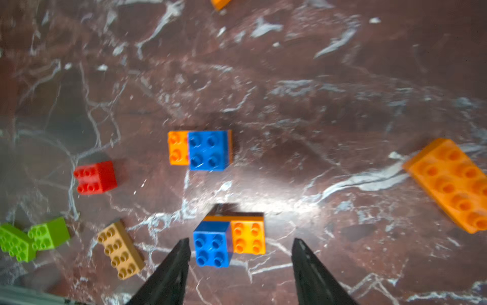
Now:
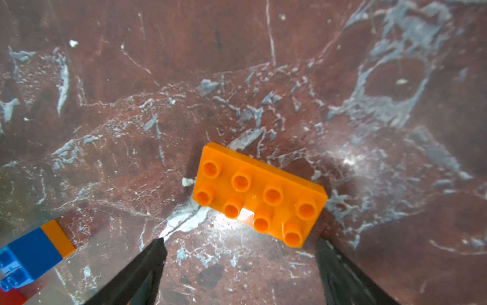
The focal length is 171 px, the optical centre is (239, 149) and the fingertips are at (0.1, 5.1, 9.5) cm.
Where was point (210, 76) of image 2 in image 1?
[470, 98]
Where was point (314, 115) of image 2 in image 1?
out of view
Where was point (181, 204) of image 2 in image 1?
[376, 169]
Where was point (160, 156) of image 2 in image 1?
[385, 129]
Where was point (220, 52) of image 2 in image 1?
out of view
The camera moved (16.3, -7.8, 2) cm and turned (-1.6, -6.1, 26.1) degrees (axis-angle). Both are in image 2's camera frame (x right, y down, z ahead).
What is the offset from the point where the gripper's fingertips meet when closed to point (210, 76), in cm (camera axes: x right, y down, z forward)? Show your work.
In image 1: (470, 98)
Lens distortion: small
Without the rotation = (470, 98) rotated by (1.6, 6.1, -26.1) degrees = (476, -35)
Disparity in x = 476 - 210 = 266 px
Pixels from centre = 476 - 239 = 237 px
Depth = (focal length × move right - pixels from centre × move ahead) / disparity = (171 × 16.3 - 237 × 2) / 266 = (2787.3 - 474) / 266 = 2313.3 / 266 = 8.7 cm
Right of the camera ≈ -1.5 cm
Down from the camera ≈ -3.5 cm
Offset = (right, down, depth) - fingertips = (-1.5, -3.5, 8.7) - (0.1, 5.1, 9.5) = (-1.6, -8.6, -0.8) cm
If I closed now, would that point be between the fingertips? no
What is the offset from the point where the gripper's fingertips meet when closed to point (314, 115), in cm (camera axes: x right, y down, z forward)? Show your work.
In image 1: out of view, so can't triangulate
Depth by eye ≈ 8.0 cm
Right of the camera = (x - centre x) × depth / focal length = (314 - 239) × 8.0 / 171 = 3.5 cm
Down from the camera = (y - centre y) × depth / focal length = (115 - 149) × 8.0 / 171 = -1.6 cm
Offset = (right, down, depth) - fingertips = (3.5, -1.6, 8.0) - (0.1, 5.1, 9.5) = (3.4, -6.7, -1.5) cm
If I closed now, would that point be between the fingertips? no
